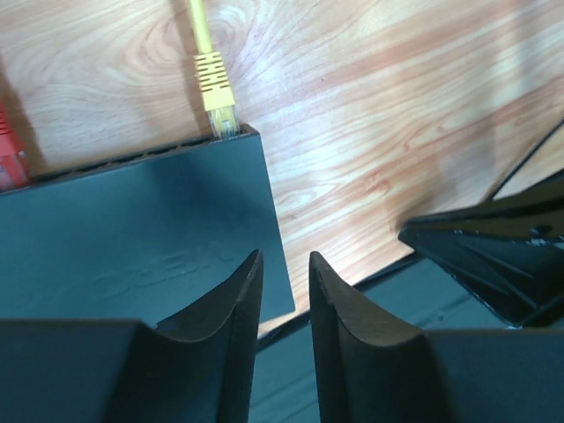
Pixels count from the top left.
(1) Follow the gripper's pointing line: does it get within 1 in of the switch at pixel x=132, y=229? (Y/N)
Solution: N.
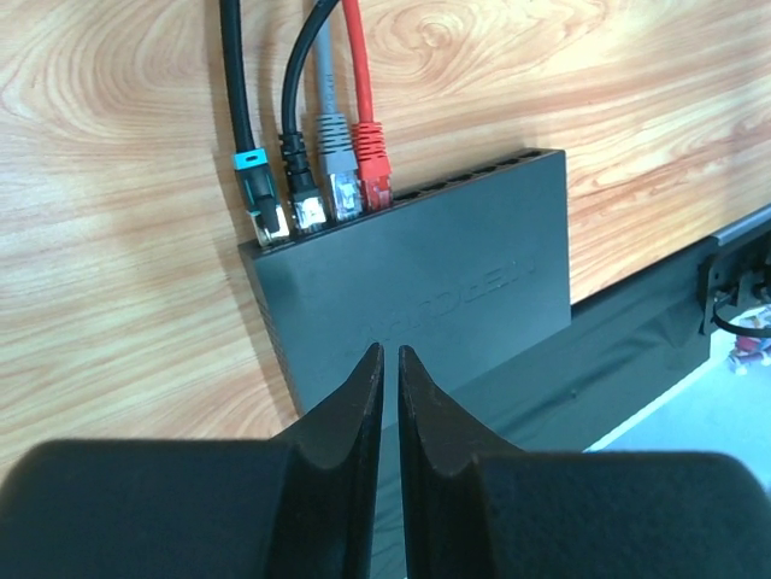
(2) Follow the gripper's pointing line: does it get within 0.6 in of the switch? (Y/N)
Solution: N.
